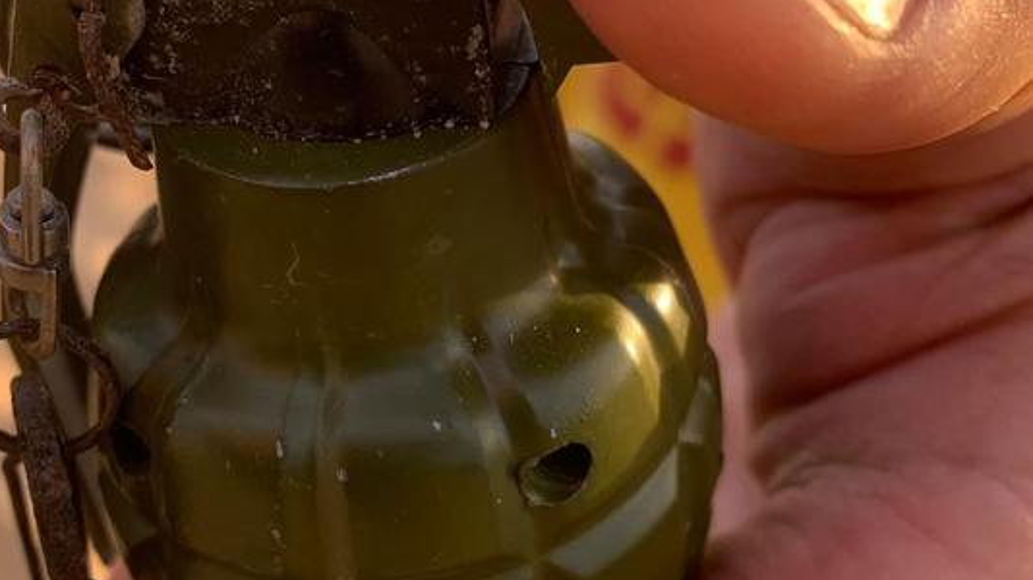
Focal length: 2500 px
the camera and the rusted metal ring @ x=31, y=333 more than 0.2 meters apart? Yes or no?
No.

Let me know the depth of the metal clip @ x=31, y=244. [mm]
That's 139 millimeters.

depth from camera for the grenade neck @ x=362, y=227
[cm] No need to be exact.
I'd say 14 centimeters.

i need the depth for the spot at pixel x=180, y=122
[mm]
The depth is 140 millimeters.

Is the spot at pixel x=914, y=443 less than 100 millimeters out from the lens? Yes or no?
No.

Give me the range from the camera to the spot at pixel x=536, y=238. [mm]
Roughly 143 millimeters.

